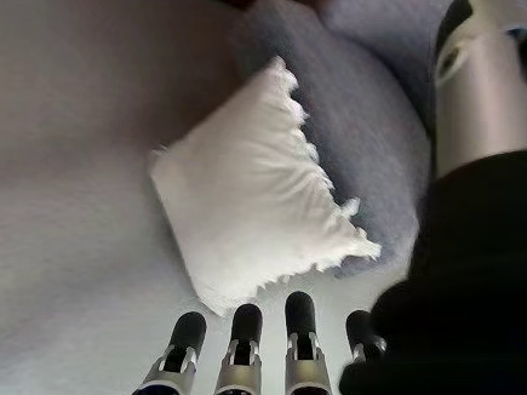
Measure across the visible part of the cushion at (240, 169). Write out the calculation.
Real span: about 37.3 cm
Endpoints: (213, 112), (290, 274)
Apparent span = sqrt((290 - 213)^2 + (274 - 112)^2) = 179 px
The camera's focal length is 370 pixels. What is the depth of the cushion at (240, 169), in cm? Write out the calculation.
Depth = focal length * real span / apparent span = 370 * 37.3 / 179 = 77.1 cm
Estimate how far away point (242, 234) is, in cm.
74.8
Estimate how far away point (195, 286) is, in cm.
86.6
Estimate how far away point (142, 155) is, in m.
0.932
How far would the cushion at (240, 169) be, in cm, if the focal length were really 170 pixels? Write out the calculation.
Depth = focal length * real span / apparent span = 170 * 37.3 / 179 = 35.4 cm
